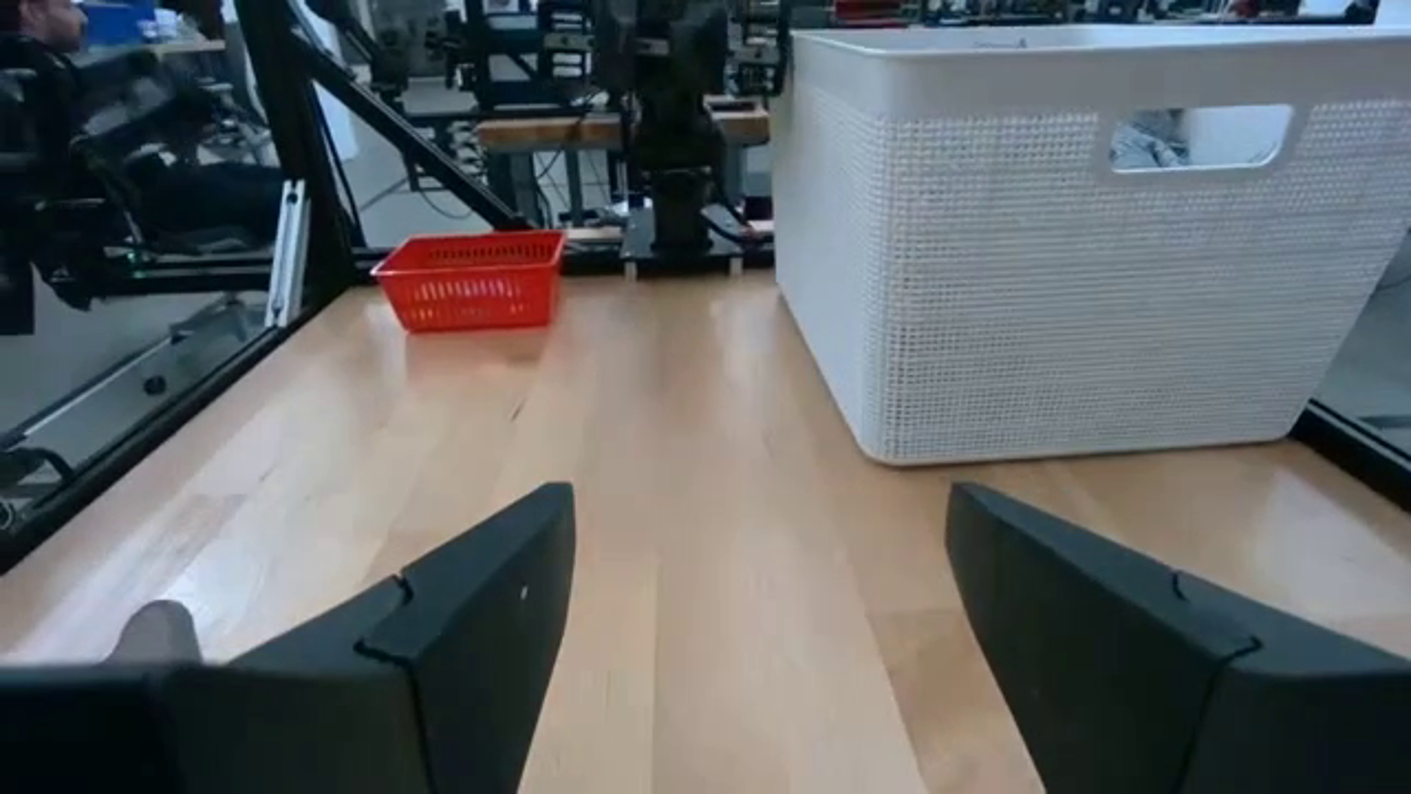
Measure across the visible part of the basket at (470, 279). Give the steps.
Actual span ≈ 14.6 cm
Opposite edges: (380, 285), (559, 277)
Span in the image = √((559 − 380)² + (285 − 277)²) = 179 px
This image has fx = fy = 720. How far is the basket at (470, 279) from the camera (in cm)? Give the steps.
Distance = focal length × actual span / span in the image = 720 × 14.6 / 179 = 58.7 cm
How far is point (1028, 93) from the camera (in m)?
0.296
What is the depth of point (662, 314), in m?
0.637
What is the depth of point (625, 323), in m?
0.618
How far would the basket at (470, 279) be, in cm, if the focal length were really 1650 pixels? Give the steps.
Distance = focal length × actual span / span in the image = 1650 × 14.6 / 179 = 134.6 cm
